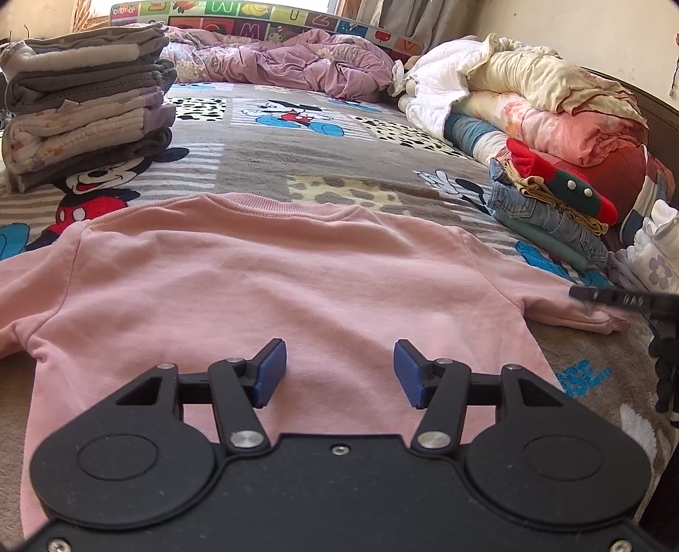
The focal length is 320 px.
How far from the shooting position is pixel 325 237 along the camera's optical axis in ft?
0.835

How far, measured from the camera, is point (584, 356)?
22.9 cm

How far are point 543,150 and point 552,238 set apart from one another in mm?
362

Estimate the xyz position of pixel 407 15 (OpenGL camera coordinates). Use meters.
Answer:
(0.365, 1.429, -1.288)

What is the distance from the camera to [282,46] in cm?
115.5

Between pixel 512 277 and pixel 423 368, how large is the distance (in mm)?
230

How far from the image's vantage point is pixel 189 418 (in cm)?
11.9

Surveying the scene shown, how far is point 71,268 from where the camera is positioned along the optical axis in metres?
0.140

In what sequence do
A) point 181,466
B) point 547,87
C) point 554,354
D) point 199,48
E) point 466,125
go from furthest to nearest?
1. point 199,48
2. point 466,125
3. point 547,87
4. point 554,354
5. point 181,466

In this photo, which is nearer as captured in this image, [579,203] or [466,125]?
[579,203]

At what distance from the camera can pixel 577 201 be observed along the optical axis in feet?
1.205

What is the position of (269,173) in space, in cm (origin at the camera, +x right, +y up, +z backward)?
(-8.6, 12.1, -36.0)

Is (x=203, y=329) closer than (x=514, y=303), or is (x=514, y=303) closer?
(x=203, y=329)

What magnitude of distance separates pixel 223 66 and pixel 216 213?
1.151 meters

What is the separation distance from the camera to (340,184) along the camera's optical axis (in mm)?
382

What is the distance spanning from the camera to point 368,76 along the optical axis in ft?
3.801

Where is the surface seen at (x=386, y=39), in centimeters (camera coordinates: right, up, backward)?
(24.6, 128.4, -137.9)

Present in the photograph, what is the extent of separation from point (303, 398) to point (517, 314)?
18.5 cm

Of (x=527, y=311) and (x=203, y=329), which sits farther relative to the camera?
(x=527, y=311)

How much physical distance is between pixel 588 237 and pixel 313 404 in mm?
464

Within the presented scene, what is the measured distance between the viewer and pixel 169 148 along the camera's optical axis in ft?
1.195

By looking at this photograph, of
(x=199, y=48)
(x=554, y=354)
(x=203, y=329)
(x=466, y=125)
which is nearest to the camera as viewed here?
(x=203, y=329)

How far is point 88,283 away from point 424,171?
20.70 inches
